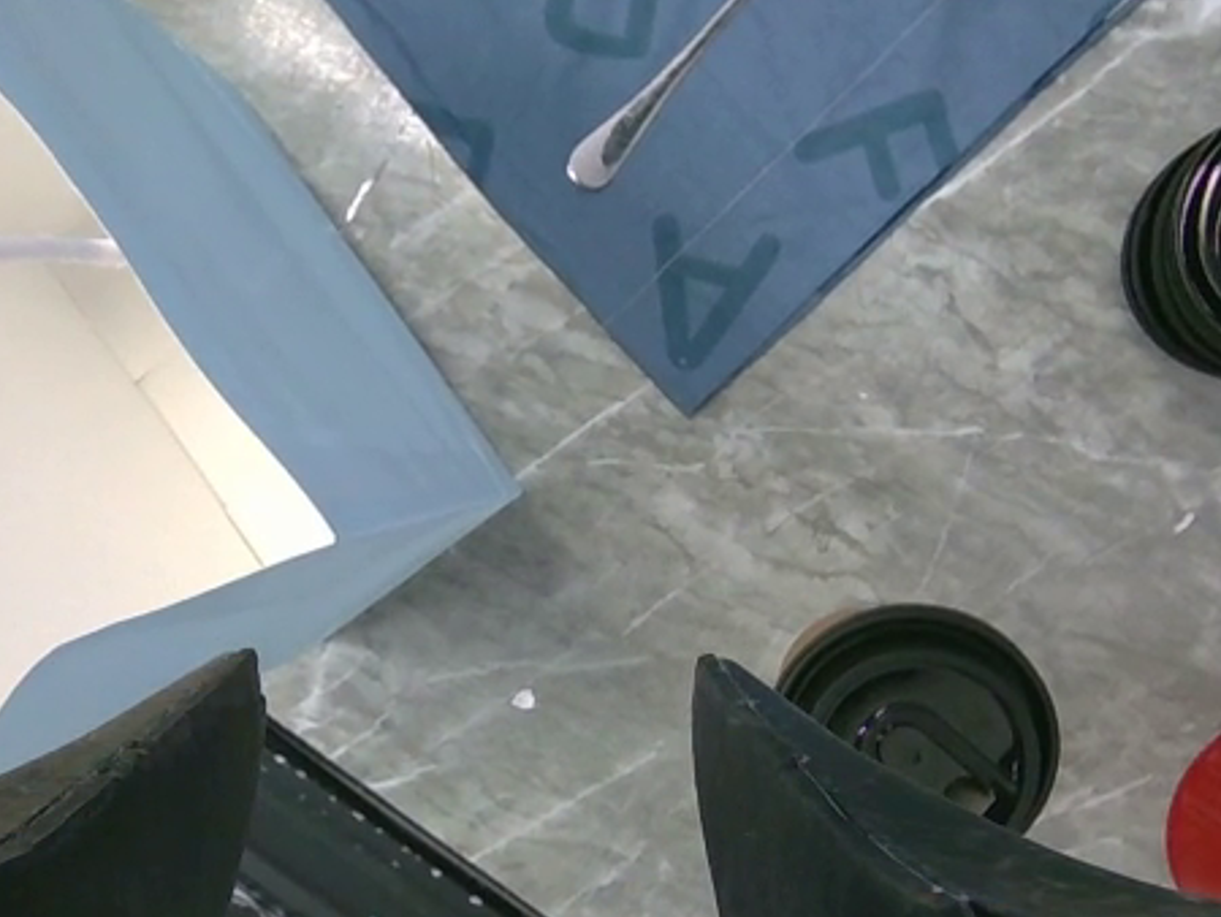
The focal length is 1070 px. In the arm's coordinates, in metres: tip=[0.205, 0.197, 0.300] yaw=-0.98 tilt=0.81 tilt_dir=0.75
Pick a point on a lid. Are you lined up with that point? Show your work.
Lid: at (926, 690)
Going straight down, the gripper lands at: (621, 543)
Error right in the image ≈ 0.099 m
Error up in the image ≈ -0.037 m
Image right, in the arm's axes = (cos(yaw), sin(yaw)) = (cos(-0.98), sin(-0.98)) = (0.557, -0.830)
Image up, in the arm's axes = (-sin(yaw), cos(yaw)) = (0.830, 0.557)
Move = error right * image right + error up * image up = 0.099 * (0.557, -0.830) + (-0.037) * (0.830, 0.557) = (0.024, -0.103) m
New position = tip + move = (0.205, 0.197) + (0.024, -0.103) = (0.229, 0.094) m
Length of the move = sqrt(0.024^2 + (-0.103)^2) = 0.106 m
Lined up (within 0.02 m)? 0.106 >= 0.02, so no
